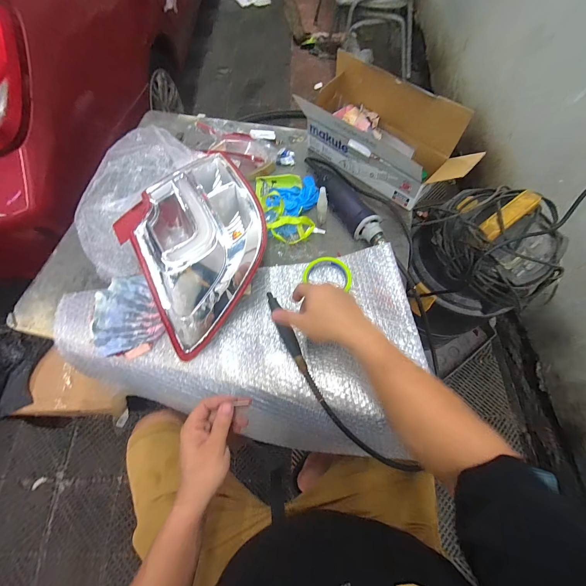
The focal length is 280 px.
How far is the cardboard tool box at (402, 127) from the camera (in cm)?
61.5
